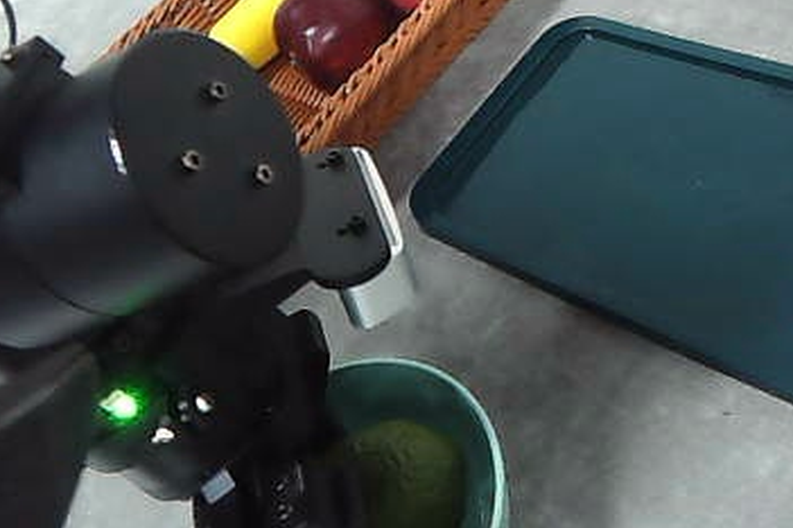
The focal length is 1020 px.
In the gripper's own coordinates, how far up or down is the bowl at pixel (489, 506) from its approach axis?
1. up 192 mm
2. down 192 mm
2

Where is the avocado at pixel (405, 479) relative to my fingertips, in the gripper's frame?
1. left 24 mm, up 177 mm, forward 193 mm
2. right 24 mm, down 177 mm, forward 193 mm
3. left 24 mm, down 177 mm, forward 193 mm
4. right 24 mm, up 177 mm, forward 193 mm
3

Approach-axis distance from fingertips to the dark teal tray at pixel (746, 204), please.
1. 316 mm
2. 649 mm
1

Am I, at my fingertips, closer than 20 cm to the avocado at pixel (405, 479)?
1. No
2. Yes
1

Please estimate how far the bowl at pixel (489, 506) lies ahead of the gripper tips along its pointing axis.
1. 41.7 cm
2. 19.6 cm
2

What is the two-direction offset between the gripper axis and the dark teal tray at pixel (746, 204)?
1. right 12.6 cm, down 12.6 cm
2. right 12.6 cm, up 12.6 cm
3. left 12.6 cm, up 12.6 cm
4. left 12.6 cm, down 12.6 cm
1

